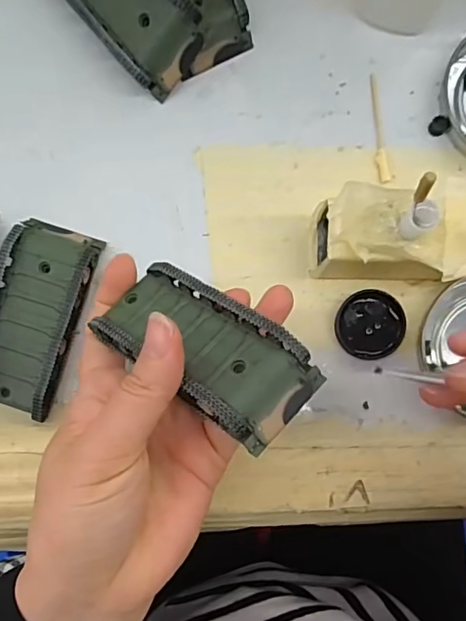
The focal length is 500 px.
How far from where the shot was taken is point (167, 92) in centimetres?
29.2

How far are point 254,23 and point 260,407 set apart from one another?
220 millimetres

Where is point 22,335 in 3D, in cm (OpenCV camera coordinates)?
(-10.6, 1.5, 24.9)

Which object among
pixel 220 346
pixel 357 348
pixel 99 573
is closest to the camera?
pixel 99 573

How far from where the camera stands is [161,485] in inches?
7.59

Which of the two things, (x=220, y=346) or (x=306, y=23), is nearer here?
(x=220, y=346)

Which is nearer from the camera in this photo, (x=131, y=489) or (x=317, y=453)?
(x=131, y=489)

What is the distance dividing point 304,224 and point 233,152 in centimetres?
5.5

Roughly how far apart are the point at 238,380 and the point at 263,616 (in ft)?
0.675

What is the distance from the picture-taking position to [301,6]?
12.22 inches

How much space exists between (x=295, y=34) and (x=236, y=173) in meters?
0.082

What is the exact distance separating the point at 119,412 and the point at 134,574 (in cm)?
6.4

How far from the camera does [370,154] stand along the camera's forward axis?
29.5 cm

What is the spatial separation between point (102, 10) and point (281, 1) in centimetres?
9.6

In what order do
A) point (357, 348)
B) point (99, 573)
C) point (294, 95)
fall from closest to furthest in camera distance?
1. point (99, 573)
2. point (357, 348)
3. point (294, 95)

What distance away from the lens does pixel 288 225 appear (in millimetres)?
284

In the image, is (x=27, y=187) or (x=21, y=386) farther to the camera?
(x=27, y=187)

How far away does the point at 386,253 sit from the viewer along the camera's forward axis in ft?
0.817

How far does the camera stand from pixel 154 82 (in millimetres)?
287

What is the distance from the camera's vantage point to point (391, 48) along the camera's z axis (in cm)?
31.1

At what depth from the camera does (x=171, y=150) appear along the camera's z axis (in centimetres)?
29.1

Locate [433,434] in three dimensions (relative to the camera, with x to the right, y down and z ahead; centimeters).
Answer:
(10.7, 6.8, 26.3)

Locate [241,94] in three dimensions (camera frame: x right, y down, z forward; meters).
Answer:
(0.003, -0.110, 0.298)
